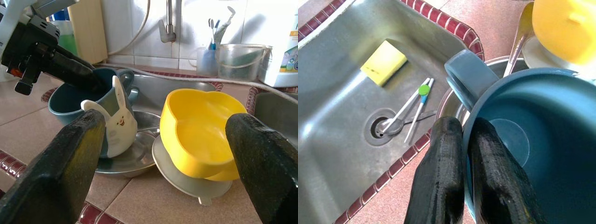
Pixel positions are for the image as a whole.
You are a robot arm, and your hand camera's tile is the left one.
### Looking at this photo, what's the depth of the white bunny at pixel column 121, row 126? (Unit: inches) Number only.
7.8

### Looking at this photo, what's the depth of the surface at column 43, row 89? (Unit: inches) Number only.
20.5

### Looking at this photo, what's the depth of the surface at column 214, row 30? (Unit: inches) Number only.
19.4

